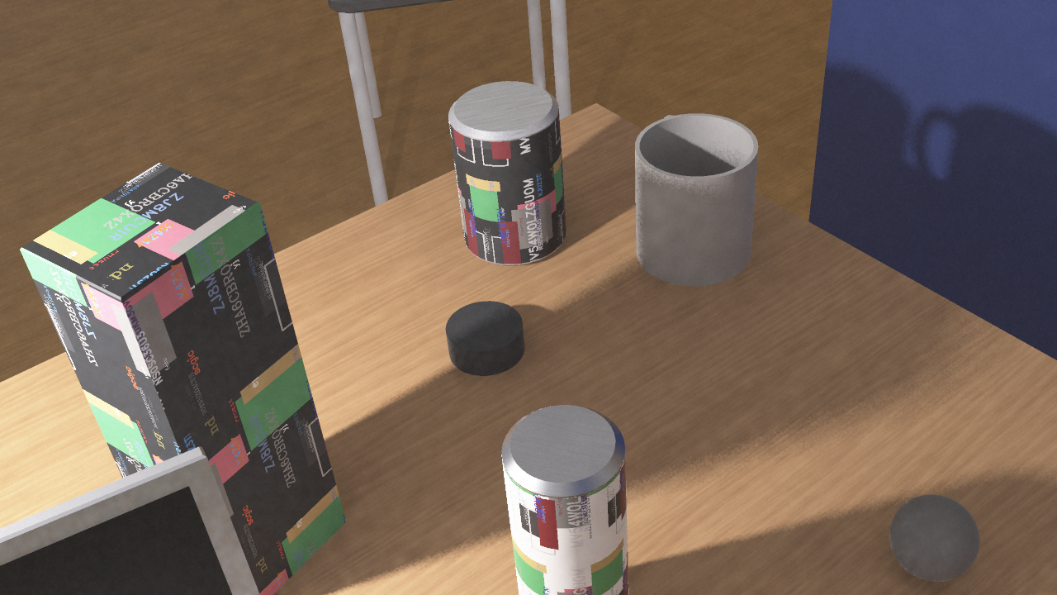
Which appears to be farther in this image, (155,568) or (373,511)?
(373,511)

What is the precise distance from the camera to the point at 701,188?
71.3 centimetres

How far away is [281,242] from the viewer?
7.262ft

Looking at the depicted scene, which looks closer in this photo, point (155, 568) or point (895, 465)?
point (155, 568)

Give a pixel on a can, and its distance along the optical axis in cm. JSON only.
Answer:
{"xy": [509, 172], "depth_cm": 74.1}

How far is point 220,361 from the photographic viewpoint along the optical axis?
50.2 centimetres

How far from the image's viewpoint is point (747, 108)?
247.7cm

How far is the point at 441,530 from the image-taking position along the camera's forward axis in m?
0.62

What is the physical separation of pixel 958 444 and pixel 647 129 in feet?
0.92

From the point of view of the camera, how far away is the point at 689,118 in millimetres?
769

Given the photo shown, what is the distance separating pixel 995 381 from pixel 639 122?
1839mm

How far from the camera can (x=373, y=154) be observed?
2.18 m

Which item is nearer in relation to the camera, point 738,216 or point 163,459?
point 163,459

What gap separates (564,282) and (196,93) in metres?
2.15

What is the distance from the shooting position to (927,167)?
43.87 inches

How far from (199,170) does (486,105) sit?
1.83 metres

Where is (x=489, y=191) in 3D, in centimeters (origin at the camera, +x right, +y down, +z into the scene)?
(-2.6, -7.1, 75.3)

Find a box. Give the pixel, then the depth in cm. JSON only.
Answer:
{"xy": [194, 354], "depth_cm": 48.7}

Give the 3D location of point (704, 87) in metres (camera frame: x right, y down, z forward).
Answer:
(0.400, -0.477, 2.562)
